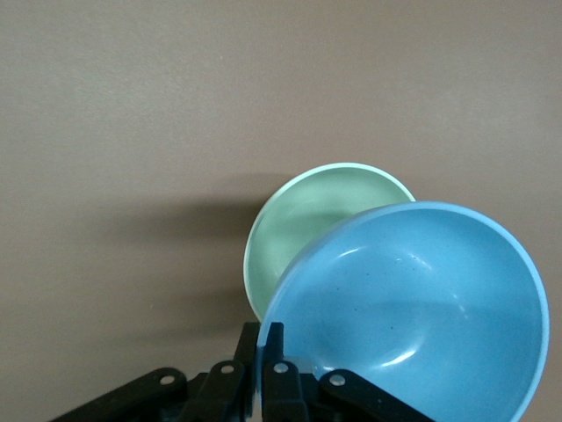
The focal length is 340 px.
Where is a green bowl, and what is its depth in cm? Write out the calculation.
Location: (328, 193)
Edges: (243, 275), (379, 169)
Apparent size = √((379 - 243)² + (275 - 169)²) = 172 px
True size ≈ 11.7 cm
Depth = focal length · true size / apparent size = 340 · 11.7 / 172 = 23.1 cm
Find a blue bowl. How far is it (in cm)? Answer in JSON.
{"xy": [418, 298], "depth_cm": 16.7}
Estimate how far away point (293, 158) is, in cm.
26.1
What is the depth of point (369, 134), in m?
0.271
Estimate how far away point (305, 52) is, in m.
0.249
